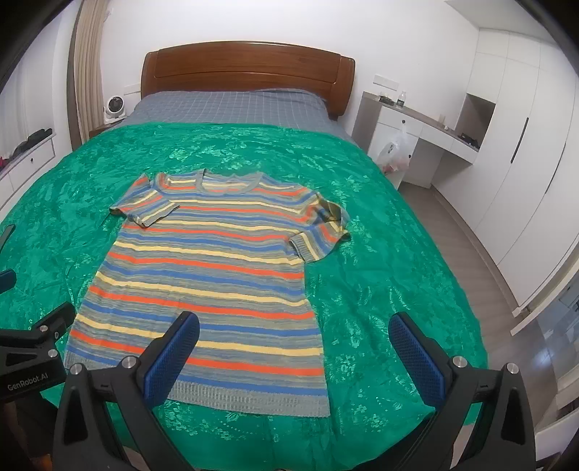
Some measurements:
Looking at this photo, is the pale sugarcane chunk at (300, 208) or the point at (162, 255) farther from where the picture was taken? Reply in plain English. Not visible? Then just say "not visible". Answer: not visible
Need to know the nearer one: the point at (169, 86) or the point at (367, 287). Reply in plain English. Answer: Closer: the point at (367, 287)
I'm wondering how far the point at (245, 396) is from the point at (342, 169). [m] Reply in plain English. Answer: Estimated: 0.659 m.
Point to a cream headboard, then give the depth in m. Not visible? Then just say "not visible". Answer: not visible
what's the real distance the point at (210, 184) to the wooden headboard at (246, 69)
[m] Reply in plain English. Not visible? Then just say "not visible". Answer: Looks like 1.449 m.
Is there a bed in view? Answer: yes
